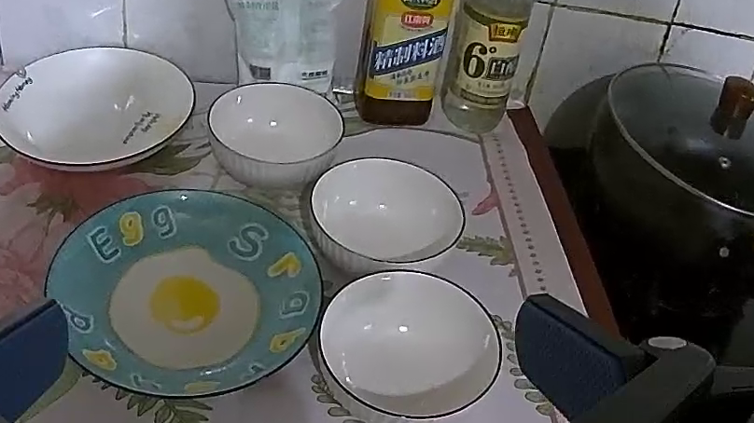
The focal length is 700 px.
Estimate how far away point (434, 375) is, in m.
0.451
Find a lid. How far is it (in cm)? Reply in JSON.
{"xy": [710, 134], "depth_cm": 55.9}
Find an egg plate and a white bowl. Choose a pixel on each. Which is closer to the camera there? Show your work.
Egg plate: at (187, 293), depth ~ 52.0 cm
White bowl: at (275, 134), depth ~ 65.1 cm
Depths: 52.0 < 65.1
Closer to the camera: egg plate
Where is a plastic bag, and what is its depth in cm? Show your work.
Location: (280, 7)
Opposite edges: (231, 13), (334, 26)
Size in the image = sqrt((334 - 231)**2 + (26 - 13)**2) = 104 px
Physical size ~ 10.4 cm
Distance = focal length * physical size / size in the image = 700 * 10.4 / 104 = 70.0 cm
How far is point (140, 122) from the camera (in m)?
0.694
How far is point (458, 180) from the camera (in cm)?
66.4
